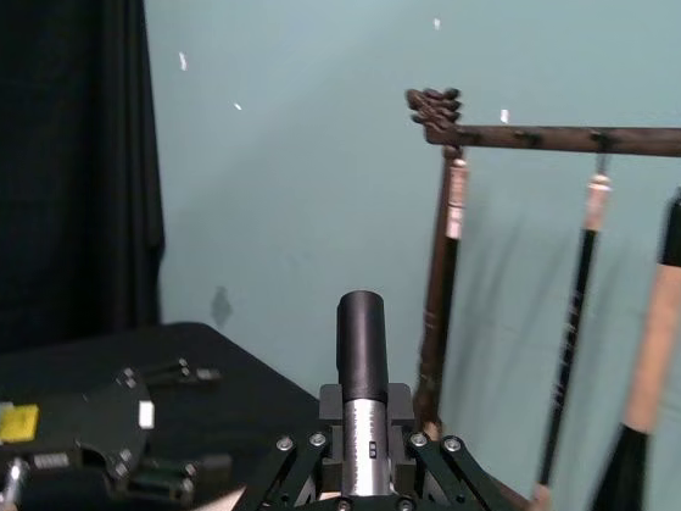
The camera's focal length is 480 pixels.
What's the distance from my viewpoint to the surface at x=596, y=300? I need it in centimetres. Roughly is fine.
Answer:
38 centimetres
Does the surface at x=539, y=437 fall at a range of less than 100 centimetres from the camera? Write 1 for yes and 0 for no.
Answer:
1
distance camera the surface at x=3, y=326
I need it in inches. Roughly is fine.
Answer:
31 inches
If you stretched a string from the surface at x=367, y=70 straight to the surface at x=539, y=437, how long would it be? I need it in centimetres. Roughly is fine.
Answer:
40 centimetres
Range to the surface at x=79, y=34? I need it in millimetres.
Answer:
770 millimetres
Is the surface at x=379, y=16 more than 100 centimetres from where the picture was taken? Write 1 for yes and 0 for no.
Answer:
0
